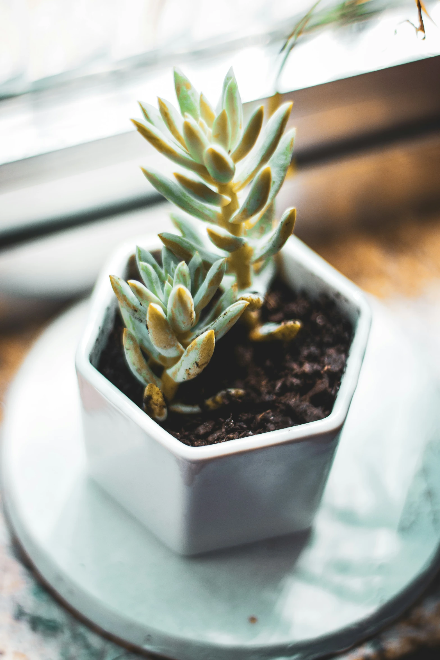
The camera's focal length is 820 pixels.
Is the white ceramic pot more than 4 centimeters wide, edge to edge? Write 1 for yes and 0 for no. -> 1
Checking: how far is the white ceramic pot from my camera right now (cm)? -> It's roughly 21.2 centimeters from the lens.
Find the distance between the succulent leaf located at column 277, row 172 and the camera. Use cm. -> About 21.8 centimeters.
